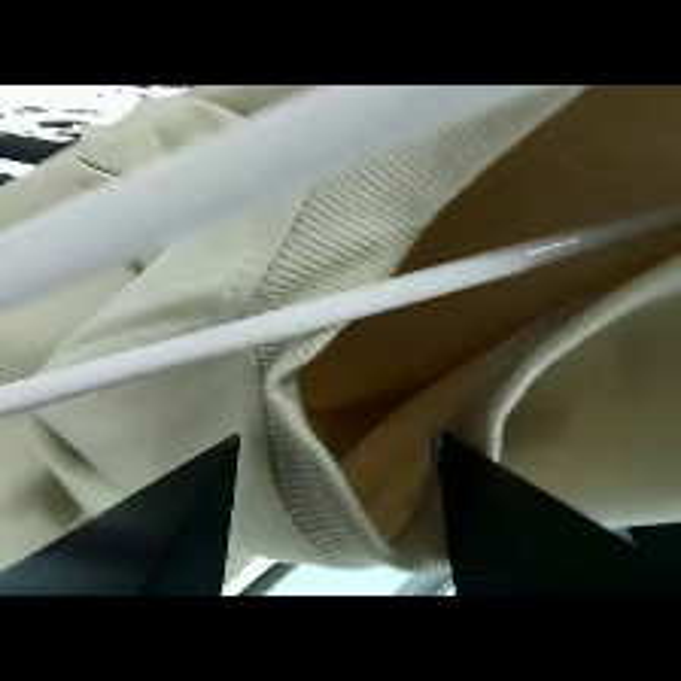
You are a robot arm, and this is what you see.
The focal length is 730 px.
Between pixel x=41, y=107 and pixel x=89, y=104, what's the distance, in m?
I'd say 0.019 meters.
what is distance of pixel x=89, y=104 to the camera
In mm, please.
The depth is 290 millimeters.
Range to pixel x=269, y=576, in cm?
37.1 centimeters.
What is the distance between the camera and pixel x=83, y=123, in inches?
It's 11.4 inches away.
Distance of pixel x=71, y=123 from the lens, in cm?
The depth is 28.8 centimeters.
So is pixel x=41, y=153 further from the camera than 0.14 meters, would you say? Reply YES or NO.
YES.
